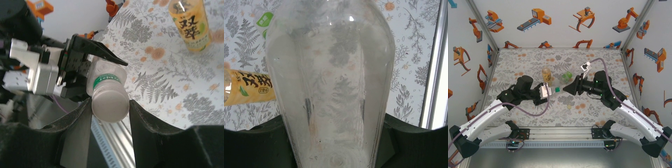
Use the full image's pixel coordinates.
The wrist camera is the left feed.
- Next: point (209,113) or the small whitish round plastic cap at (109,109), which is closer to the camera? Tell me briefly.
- The small whitish round plastic cap at (109,109) is in front.
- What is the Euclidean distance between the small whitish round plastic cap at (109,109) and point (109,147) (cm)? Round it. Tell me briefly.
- Roughly 39 centimetres.
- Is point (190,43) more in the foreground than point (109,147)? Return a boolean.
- true
